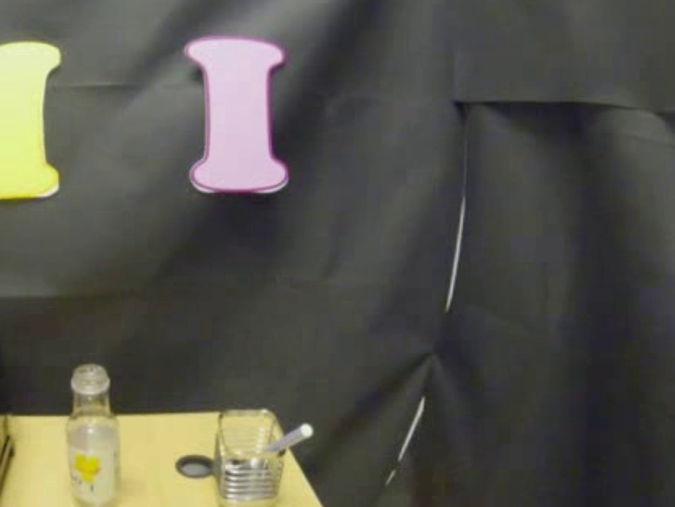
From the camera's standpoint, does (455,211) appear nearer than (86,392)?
No

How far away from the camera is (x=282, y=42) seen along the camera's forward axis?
0.814 meters

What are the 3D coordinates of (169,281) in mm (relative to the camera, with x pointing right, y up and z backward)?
(-260, -47, -768)

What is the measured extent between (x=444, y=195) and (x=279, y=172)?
323 mm

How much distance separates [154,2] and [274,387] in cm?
77.3

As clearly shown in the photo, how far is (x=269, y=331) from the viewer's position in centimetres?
84.7

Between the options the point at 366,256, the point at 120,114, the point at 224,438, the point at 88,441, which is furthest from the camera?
the point at 366,256

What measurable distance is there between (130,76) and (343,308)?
0.560m

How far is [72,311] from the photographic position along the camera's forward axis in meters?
0.705

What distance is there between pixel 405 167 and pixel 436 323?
0.331m

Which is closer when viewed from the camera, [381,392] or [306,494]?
[306,494]

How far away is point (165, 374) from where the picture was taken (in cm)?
77.8

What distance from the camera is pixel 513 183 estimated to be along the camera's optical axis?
85.8 cm

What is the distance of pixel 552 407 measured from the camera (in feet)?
2.435

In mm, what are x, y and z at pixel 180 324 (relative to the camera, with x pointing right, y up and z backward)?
(-248, -128, -781)

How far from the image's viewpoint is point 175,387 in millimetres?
787

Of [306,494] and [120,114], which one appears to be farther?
[120,114]

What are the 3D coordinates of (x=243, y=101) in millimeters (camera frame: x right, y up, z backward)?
(-132, 280, -793)

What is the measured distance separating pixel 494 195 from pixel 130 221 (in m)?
0.623

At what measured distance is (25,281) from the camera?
2.202 feet

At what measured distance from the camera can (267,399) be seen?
0.861m

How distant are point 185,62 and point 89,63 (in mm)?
150

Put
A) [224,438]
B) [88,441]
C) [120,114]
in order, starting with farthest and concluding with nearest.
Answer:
[120,114] > [224,438] > [88,441]
